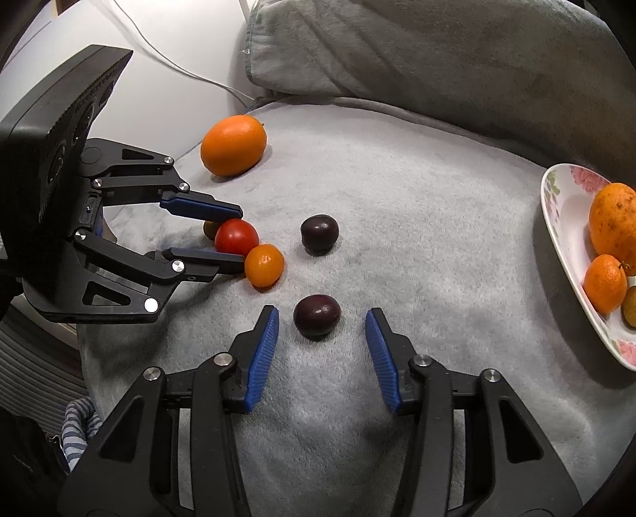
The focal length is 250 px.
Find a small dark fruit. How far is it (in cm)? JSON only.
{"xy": [317, 313], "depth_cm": 11.3}
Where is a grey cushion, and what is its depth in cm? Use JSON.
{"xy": [445, 241], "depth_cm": 14.0}
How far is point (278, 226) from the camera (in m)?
0.181
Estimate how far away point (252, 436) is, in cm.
9.1
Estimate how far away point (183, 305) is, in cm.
15.1
